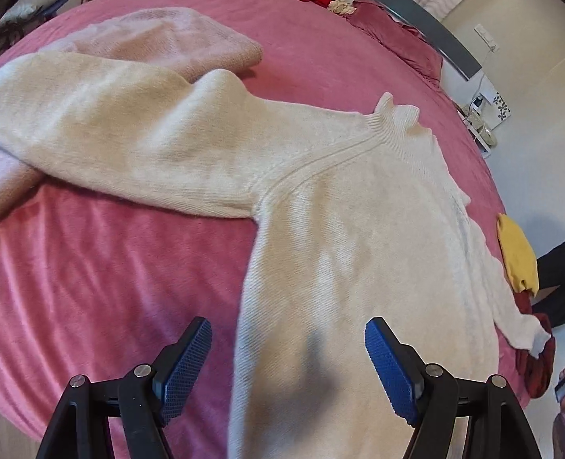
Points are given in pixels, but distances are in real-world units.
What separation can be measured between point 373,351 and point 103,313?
0.503 feet

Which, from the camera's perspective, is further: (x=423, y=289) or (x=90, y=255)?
(x=423, y=289)

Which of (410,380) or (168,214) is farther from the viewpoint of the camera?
(168,214)

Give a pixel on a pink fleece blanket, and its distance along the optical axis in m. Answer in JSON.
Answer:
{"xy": [106, 271], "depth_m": 0.127}

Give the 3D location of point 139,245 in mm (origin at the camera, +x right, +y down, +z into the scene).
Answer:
(-95, 9, 144)

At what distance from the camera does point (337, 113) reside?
0.957 feet

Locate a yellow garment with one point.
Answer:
[516, 250]

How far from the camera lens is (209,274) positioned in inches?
6.15

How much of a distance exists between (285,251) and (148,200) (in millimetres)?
107

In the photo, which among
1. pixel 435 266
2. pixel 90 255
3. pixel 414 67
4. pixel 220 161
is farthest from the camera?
pixel 414 67

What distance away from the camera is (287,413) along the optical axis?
5.06 inches

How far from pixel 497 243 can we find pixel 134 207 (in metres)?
0.696

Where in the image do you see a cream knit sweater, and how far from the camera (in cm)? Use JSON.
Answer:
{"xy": [328, 230], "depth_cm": 20.2}

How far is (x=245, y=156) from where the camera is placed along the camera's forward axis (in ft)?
0.652

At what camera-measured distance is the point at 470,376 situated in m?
0.203

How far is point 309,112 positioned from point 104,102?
21.8 centimetres

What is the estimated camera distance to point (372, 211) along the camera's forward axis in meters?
0.237

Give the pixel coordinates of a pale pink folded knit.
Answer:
[191, 40]

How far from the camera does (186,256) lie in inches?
6.06

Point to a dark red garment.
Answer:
(537, 363)

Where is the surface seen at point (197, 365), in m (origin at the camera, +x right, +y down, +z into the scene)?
(-0.035, 0.055, 0.085)

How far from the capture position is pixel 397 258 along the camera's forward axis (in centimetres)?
22.6
